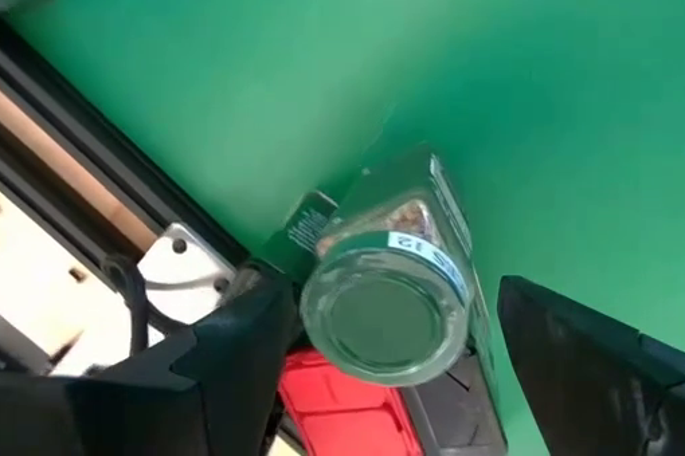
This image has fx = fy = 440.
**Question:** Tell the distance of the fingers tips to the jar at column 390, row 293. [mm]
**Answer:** 5 millimeters

